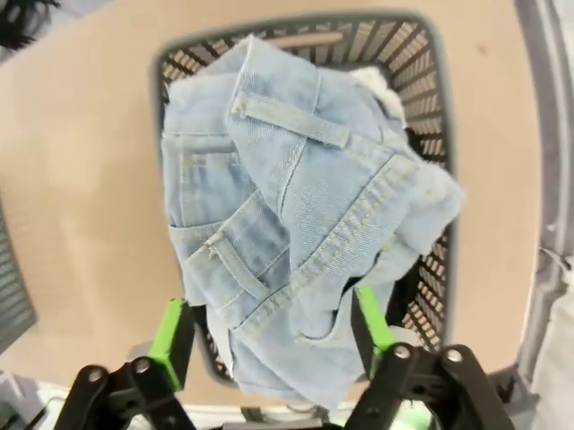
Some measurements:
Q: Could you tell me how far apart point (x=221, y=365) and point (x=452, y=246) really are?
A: A string stretched from point (x=221, y=365) to point (x=452, y=246) would measure 9.0 inches.
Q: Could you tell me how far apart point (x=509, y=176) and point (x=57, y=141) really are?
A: A string stretched from point (x=509, y=176) to point (x=57, y=141) would measure 23.5 inches.
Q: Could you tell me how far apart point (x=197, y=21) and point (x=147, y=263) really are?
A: A string stretched from point (x=197, y=21) to point (x=147, y=263) would measure 12.1 inches.
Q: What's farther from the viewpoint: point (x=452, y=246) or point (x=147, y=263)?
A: Looking at point (x=452, y=246) and point (x=147, y=263), the one further back is point (x=147, y=263).
